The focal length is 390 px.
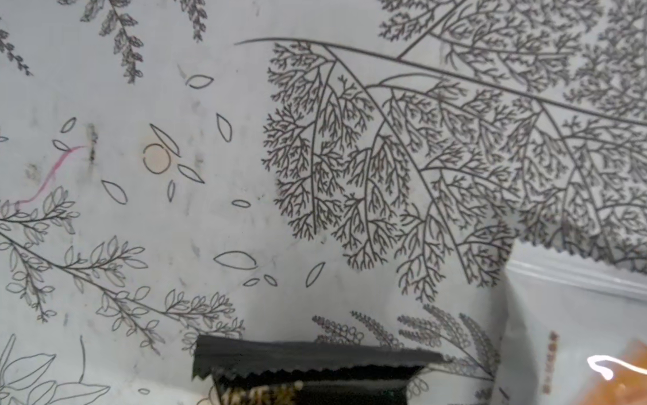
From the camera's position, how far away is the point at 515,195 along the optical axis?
0.092 meters

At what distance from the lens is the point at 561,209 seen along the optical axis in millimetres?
92

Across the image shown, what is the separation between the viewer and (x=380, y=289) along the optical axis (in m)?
0.095

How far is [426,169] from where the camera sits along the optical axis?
92 mm

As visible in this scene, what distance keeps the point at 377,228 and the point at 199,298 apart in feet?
0.157

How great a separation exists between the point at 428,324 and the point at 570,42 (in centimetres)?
6.8

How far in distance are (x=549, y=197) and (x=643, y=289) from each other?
0.028 metres

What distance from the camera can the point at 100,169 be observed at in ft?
0.314

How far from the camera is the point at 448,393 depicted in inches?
3.84

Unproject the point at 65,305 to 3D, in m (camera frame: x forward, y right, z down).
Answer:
(0.099, -0.068, 0.025)

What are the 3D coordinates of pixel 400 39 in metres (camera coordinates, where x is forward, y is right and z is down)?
(0.090, 0.017, -0.035)

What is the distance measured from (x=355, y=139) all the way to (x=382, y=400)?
0.174ft

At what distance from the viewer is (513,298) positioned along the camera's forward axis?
8.9cm

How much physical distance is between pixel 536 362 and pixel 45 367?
0.402ft

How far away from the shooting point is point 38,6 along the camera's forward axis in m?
0.092

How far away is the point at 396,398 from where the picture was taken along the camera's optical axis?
7.9 centimetres

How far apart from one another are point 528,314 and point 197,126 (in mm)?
86

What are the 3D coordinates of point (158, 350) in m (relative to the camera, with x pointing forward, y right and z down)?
(0.100, -0.043, 0.036)
